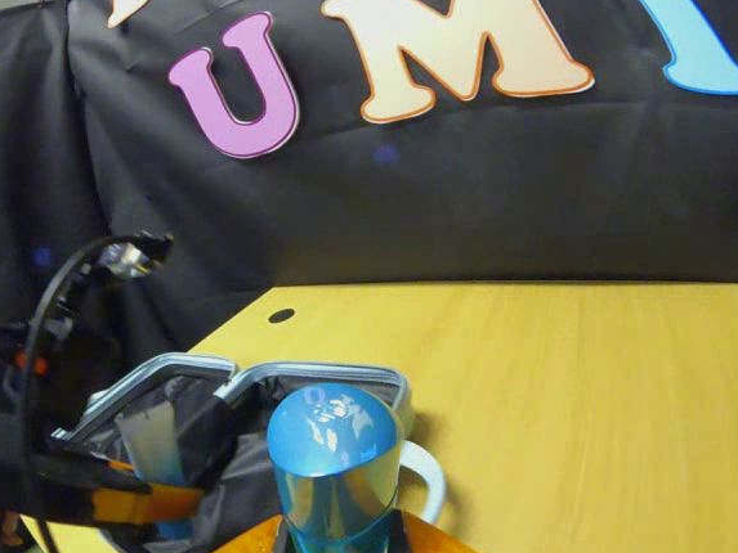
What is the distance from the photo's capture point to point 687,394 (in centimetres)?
35.1

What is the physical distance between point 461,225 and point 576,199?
20.3cm

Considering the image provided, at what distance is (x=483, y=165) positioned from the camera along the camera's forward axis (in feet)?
2.08

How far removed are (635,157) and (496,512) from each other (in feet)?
1.98

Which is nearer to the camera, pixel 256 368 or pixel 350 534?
pixel 350 534

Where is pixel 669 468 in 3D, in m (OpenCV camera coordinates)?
(0.293, 0.187, 0.272)

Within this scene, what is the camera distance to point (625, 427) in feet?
1.12

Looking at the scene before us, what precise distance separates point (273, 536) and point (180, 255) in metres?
0.94

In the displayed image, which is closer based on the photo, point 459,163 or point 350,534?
point 350,534

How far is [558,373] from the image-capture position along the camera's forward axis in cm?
45.1

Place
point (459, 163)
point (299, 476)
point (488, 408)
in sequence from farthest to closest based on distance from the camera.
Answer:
1. point (459, 163)
2. point (488, 408)
3. point (299, 476)

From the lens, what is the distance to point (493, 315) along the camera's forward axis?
612mm

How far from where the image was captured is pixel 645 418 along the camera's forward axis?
13.45 inches

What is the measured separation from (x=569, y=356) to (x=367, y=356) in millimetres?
283

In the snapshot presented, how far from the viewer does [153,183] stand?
868mm

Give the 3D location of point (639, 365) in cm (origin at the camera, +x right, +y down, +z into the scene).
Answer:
(34.0, 10.9, 42.2)

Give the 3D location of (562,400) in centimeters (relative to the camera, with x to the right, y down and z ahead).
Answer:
(22.0, 14.9, 40.6)

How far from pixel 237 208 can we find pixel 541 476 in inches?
30.01

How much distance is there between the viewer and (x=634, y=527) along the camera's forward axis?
0.23 m

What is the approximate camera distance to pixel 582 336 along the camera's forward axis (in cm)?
50.9

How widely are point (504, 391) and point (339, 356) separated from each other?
0.838 ft

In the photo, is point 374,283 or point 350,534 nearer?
point 350,534

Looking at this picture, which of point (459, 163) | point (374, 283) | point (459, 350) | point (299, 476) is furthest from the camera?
point (374, 283)
